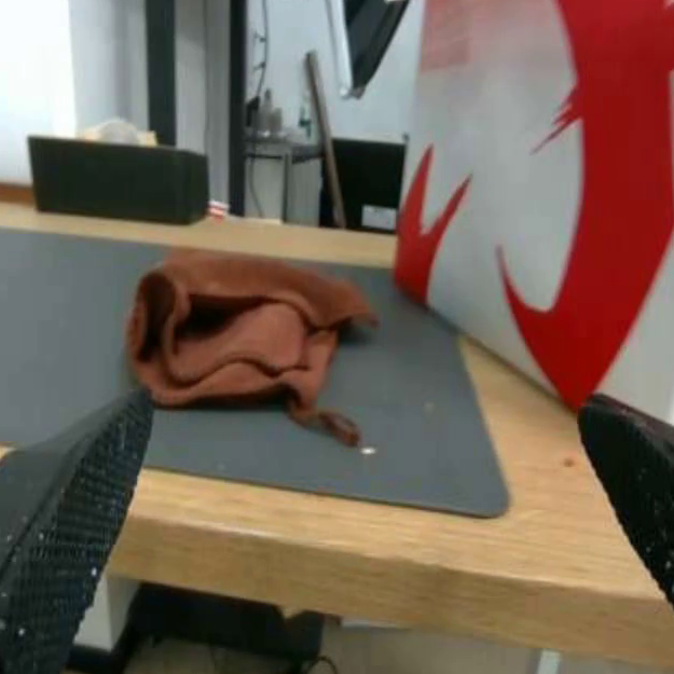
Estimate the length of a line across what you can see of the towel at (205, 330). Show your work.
Physical span ≈ 12.1 cm
Endpoints: (130, 315), (333, 356)
Span in pixels = √((333 - 130)² + (356 - 315)²) = 207 px
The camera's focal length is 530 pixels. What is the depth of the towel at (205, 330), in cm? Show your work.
Depth = focal length × physical span / span in pixels = 530 × 12.1 / 207 = 31.0 cm
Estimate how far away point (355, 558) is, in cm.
20.2
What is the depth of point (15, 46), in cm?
86.2
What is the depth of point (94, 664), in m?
1.15
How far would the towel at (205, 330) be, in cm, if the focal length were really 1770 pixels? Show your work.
Depth = focal length × physical span / span in pixels = 1770 × 12.1 / 207 = 103.5 cm
